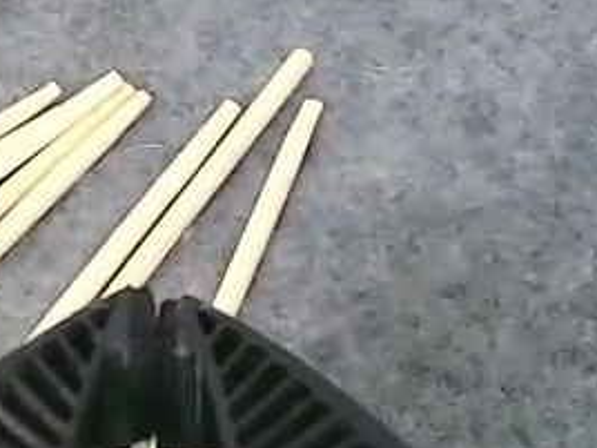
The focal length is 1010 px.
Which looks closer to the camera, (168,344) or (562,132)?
(168,344)

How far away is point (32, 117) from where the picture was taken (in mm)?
232

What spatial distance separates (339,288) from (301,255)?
0.011 m

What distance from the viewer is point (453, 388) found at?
0.204 m

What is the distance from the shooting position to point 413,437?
7.92 inches

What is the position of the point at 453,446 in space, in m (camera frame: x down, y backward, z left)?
(0.042, -0.200, -0.029)

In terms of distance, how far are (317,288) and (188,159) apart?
41mm

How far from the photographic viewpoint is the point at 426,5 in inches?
9.38

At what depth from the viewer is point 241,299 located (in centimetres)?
21.2

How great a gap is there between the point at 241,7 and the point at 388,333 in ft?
0.284

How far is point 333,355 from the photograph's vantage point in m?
0.208

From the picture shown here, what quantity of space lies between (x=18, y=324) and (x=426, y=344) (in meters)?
0.085

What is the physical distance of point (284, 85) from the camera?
9.03 inches

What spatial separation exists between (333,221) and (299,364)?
0.343 feet

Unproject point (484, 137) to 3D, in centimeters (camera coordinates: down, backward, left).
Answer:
(-1.9, -22.4, -4.0)

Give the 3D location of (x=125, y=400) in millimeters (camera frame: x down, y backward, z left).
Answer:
(20, -118, 20)

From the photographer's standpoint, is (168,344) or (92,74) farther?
(92,74)

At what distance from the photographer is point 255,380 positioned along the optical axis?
113 millimetres

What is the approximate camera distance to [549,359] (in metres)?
0.205

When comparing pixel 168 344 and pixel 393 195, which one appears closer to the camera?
pixel 168 344

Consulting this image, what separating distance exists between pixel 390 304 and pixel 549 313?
31 mm
